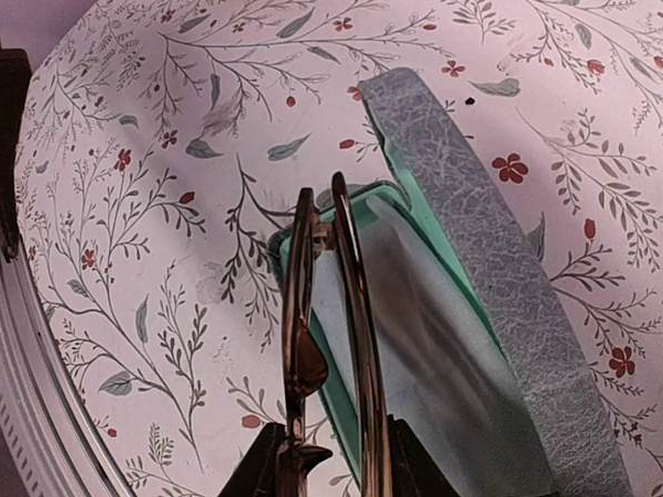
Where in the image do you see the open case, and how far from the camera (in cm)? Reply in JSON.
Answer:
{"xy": [471, 226], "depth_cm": 7.9}

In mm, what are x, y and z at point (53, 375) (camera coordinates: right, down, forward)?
(-205, 94, 214)

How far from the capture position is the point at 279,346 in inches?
6.80

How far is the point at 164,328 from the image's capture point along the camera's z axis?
19.4 cm

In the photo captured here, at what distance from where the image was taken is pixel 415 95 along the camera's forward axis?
90 millimetres

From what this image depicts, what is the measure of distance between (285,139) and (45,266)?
22.5 cm

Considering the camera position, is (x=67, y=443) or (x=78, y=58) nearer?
(x=67, y=443)

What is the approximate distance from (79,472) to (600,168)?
1.194ft

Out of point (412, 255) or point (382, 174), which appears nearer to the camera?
point (412, 255)

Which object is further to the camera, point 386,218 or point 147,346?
point 147,346

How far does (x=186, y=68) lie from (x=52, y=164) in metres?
0.166

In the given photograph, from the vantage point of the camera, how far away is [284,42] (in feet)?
0.747

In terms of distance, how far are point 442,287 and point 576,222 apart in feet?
0.252

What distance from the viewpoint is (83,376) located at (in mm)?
205

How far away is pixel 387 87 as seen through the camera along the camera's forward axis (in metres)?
0.093

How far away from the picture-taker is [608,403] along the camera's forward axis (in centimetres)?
12.2

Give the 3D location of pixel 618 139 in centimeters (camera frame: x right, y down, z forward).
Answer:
(14.8, -5.6, 14.9)

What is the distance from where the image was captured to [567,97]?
162 millimetres
